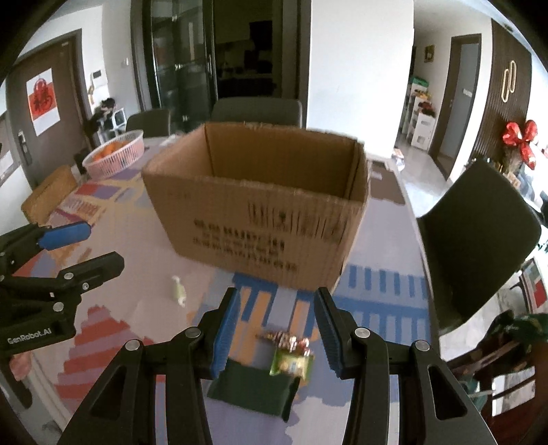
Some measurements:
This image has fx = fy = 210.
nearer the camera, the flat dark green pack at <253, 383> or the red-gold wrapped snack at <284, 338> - the flat dark green pack
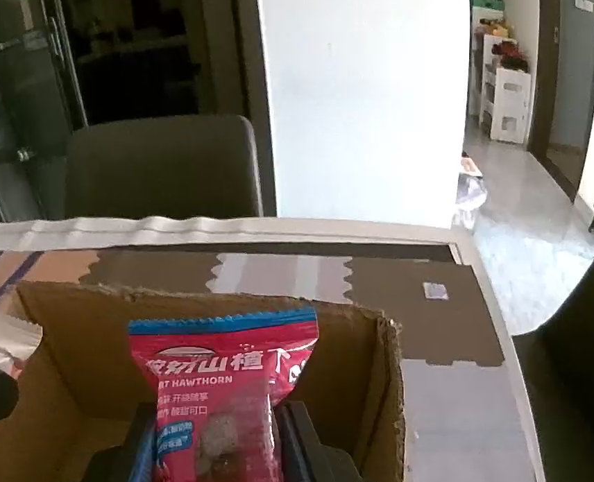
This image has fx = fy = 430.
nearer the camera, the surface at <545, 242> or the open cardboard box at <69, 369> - the open cardboard box at <69, 369>
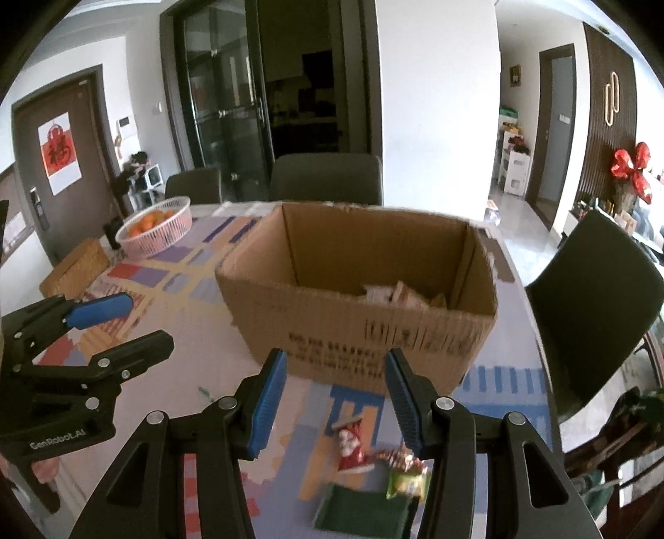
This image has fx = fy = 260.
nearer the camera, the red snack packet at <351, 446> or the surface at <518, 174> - the red snack packet at <351, 446>
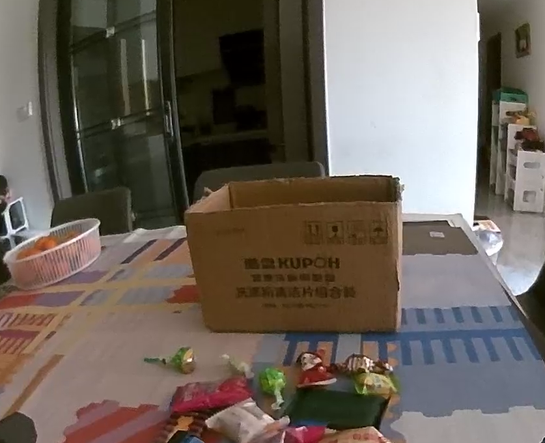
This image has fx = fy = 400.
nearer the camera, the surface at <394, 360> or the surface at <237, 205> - the surface at <394, 360>
